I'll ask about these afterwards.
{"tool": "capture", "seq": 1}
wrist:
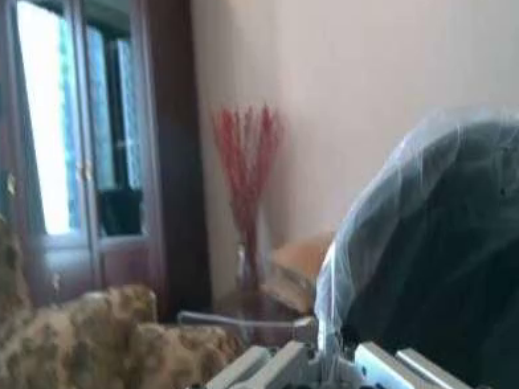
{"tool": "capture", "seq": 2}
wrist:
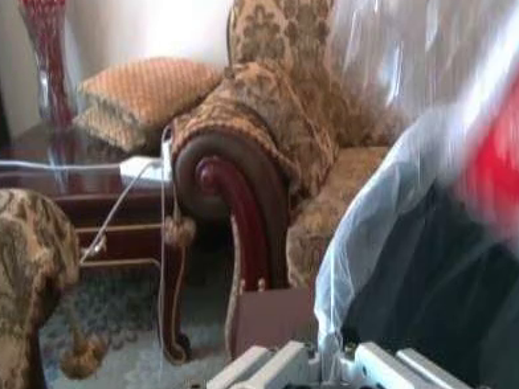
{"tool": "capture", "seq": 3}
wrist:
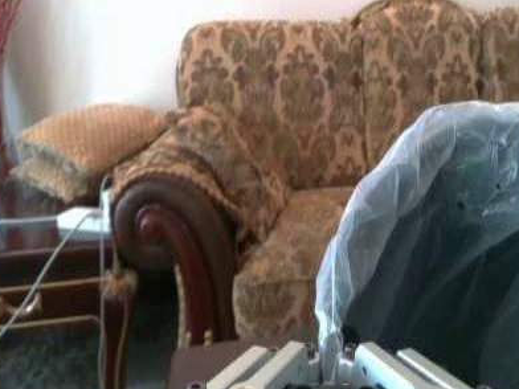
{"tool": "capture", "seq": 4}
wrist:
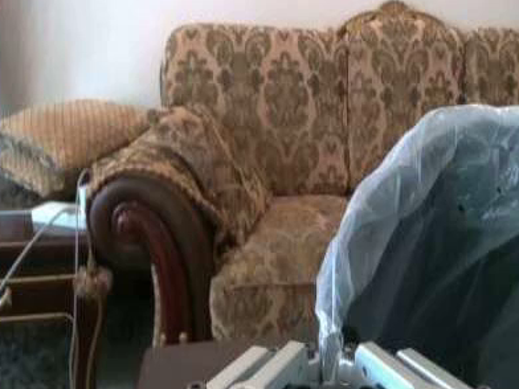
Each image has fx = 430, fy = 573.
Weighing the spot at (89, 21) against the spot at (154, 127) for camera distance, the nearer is the spot at (154, 127).
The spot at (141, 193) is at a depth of 1.22 m.
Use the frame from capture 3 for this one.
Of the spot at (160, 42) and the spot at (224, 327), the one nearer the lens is the spot at (224, 327).
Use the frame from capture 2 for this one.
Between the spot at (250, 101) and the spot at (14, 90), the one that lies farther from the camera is the spot at (14, 90).
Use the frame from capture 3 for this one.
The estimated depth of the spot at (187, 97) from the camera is 1.80 m.
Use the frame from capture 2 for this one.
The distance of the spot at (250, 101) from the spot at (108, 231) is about 0.56 m.
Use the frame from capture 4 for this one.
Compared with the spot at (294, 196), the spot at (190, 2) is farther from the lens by 0.27 m.
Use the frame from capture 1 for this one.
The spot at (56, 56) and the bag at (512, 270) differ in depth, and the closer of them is the bag at (512, 270).
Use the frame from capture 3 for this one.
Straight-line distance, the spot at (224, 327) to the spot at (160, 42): 1.19 m.
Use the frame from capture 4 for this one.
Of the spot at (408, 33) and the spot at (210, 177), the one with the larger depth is the spot at (408, 33).
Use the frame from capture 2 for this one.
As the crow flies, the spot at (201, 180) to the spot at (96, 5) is 1.23 m.
